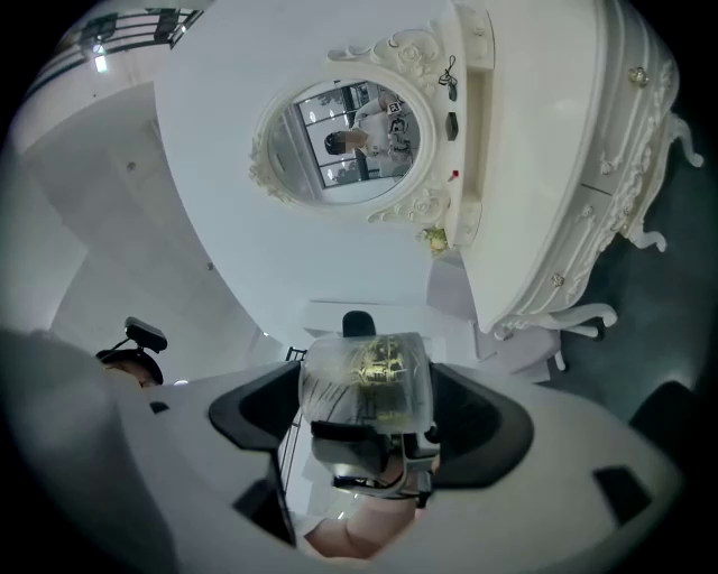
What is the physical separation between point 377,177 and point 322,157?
8.42 inches

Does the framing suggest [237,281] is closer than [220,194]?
No

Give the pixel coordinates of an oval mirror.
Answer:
[349, 139]

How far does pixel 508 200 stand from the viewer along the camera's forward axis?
0.304 m

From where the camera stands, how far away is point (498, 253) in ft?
1.258

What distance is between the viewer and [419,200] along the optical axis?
56.8cm

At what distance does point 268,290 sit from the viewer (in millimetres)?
1411

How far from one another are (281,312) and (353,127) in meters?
1.768

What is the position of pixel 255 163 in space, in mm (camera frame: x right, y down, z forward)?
(-406, -450, 499)

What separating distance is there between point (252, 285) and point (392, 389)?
164.2 cm

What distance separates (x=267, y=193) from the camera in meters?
0.590

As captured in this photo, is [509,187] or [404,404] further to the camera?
[509,187]

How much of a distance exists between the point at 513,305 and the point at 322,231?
0.792 m

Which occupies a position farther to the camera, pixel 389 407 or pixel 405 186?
pixel 405 186

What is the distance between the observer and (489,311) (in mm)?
436

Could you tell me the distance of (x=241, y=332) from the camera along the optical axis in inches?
165.42

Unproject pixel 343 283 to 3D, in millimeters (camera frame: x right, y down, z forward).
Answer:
(-127, 5, 1128)

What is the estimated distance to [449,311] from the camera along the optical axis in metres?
1.062
